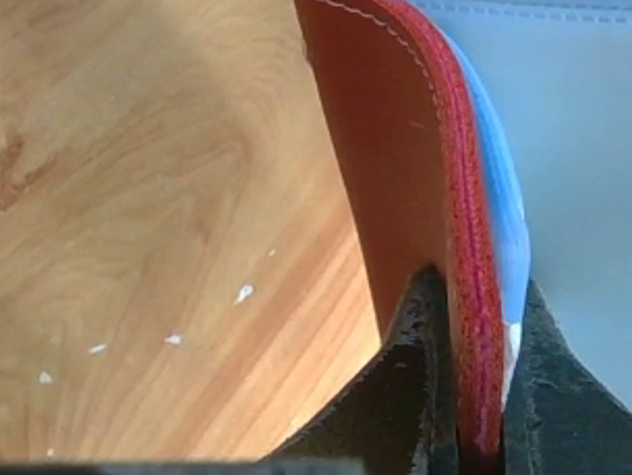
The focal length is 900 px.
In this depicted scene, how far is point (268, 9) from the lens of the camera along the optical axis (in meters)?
0.279

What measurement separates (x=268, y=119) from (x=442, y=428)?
0.196m

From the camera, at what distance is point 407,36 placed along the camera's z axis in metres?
0.106

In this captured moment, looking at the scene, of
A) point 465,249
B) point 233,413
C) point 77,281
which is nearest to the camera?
point 465,249

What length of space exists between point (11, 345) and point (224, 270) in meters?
0.062

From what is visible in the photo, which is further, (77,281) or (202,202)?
(202,202)

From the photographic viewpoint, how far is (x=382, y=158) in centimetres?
12.5

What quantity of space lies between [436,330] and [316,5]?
46 millimetres

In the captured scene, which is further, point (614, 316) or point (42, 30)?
point (42, 30)

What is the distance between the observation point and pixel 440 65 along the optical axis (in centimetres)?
10.2

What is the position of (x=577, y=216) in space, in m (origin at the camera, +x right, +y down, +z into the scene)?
(0.038, -0.003, 0.125)

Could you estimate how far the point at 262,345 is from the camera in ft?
0.857

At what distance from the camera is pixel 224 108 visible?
263mm

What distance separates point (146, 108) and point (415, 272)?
13.6 cm

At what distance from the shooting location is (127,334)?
0.762 ft

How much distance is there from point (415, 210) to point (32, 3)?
0.140 metres

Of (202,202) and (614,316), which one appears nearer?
(614,316)

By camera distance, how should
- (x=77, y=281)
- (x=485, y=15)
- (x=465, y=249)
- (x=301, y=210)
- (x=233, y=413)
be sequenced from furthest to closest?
(x=301, y=210)
(x=233, y=413)
(x=77, y=281)
(x=485, y=15)
(x=465, y=249)

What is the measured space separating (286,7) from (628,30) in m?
0.189

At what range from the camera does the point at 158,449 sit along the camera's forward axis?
235mm

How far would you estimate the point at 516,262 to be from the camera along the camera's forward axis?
10.7cm

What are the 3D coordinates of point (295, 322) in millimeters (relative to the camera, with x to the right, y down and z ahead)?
(-5, 25, 271)

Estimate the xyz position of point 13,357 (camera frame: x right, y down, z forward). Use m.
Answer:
(-0.064, 0.026, 0.212)
